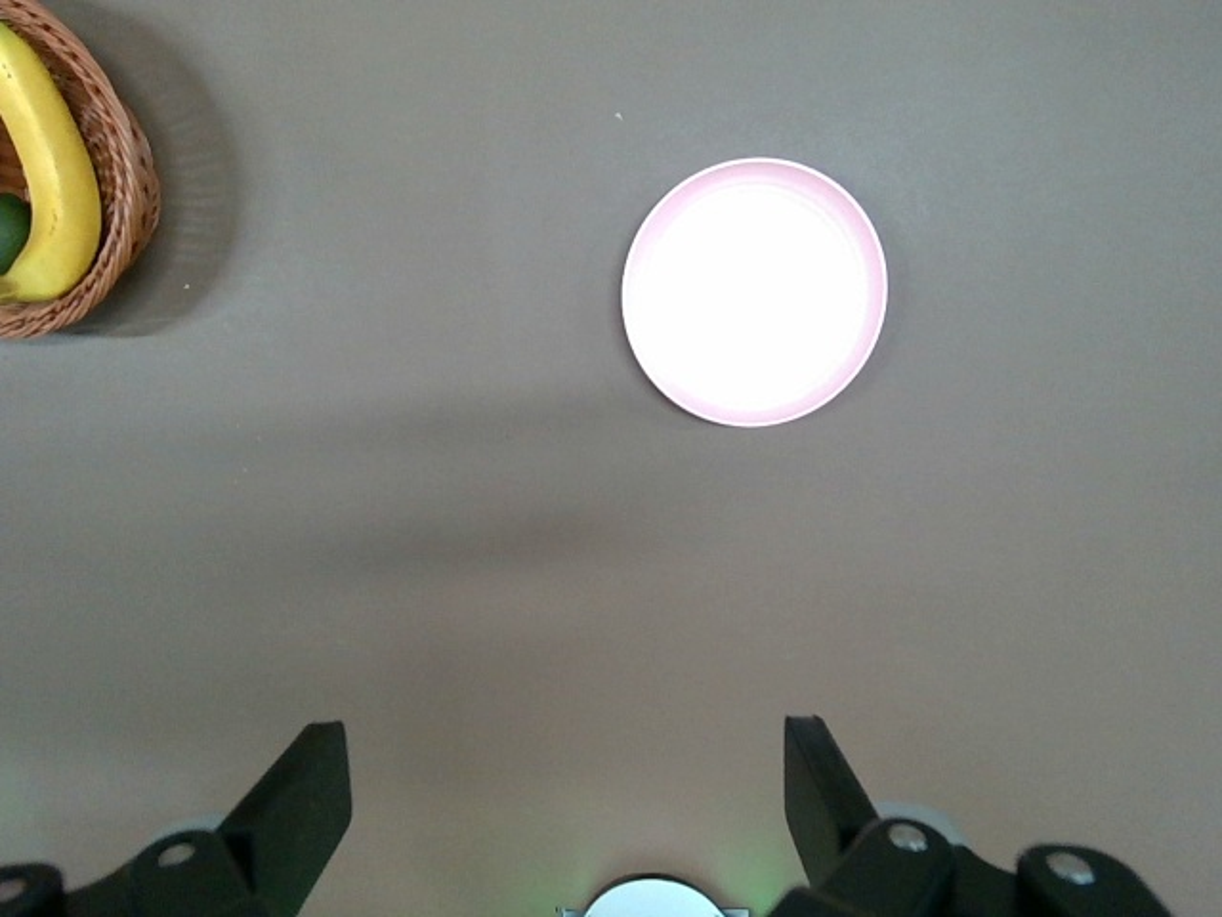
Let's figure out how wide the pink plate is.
About 7.7 inches
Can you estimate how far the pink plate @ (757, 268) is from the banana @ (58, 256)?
About 20.2 inches
